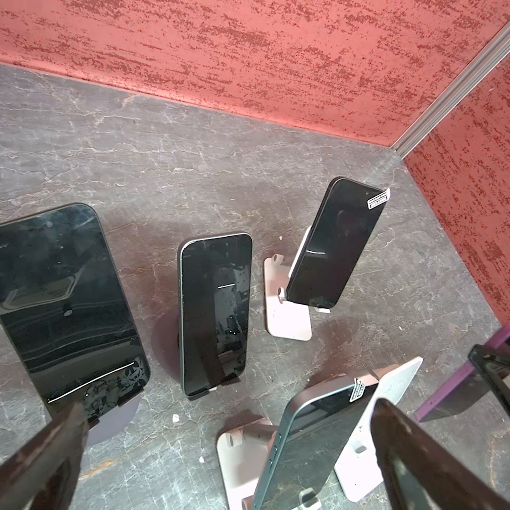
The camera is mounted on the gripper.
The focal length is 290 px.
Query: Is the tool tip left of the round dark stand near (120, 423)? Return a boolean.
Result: False
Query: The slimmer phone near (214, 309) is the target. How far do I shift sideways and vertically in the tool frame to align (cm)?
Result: Aligning the claw with the slimmer phone near (214, 309) in the end effector's frame takes 1.3 centimeters to the left and 7.1 centimeters down.
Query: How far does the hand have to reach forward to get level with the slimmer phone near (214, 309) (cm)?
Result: Approx. 14.6 centimeters.
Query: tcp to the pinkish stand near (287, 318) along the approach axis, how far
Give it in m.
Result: 0.245 meters ahead.
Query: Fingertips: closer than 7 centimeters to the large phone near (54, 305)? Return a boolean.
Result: False
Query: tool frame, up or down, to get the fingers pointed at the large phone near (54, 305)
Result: In the gripper's frame, pointing straight at the large phone near (54, 305) requires the gripper to move down.
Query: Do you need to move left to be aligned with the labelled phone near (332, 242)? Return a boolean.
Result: False
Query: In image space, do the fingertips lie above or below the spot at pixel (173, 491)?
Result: The fingertips appear above the spot at pixel (173, 491) in the image.
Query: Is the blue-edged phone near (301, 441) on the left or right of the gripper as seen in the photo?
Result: The answer is right.
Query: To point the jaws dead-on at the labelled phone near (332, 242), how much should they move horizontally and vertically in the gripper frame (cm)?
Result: To center the labelled phone near (332, 242) on the tool axis, the gripper moves 11.7 centimeters to the right and 4.9 centimeters down.
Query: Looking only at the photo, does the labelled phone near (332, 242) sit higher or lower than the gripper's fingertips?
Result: In the photo, the labelled phone near (332, 242) appears higher than the gripper's fingertips.
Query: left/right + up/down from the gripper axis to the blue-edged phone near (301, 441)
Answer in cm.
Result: Go 4.6 centimeters to the right and 9.5 centimeters down.
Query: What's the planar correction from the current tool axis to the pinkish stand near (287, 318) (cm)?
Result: To line the gripper up with the pinkish stand near (287, 318) in its own frame, it should move 7.9 centimeters to the right and 16.0 centimeters down.
